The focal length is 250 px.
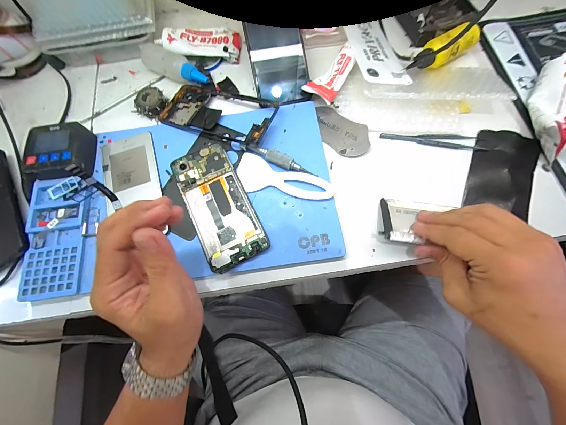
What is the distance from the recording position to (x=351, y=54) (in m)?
0.354

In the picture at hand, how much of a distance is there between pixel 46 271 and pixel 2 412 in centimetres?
18.6

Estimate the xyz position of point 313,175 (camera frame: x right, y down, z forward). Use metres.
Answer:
(0.038, -0.046, 0.311)

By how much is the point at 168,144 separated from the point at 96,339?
0.344m

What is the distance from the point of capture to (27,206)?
30.9 centimetres

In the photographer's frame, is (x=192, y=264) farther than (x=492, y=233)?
Yes

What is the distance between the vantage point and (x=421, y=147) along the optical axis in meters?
0.328

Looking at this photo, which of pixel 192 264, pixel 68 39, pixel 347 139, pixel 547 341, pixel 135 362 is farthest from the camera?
pixel 68 39

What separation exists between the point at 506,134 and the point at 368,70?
201mm

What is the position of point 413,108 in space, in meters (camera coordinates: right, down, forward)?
(0.179, -0.143, 0.340)

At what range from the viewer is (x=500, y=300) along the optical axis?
194 mm

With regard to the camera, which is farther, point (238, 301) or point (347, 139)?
point (238, 301)

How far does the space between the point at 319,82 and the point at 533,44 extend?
337 millimetres

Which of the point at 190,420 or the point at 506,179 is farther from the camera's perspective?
the point at 190,420

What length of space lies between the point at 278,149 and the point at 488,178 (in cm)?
26.8

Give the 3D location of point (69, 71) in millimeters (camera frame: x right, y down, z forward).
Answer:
(-355, -234, 413)

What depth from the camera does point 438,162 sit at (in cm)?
32.2

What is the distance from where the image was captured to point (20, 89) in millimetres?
397

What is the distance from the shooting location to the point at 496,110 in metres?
0.345

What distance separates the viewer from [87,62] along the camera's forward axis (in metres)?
0.419

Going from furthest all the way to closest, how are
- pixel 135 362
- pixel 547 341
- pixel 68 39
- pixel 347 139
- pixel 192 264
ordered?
pixel 68 39
pixel 347 139
pixel 192 264
pixel 135 362
pixel 547 341

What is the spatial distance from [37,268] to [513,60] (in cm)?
69.6

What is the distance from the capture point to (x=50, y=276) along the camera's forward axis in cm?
28.3
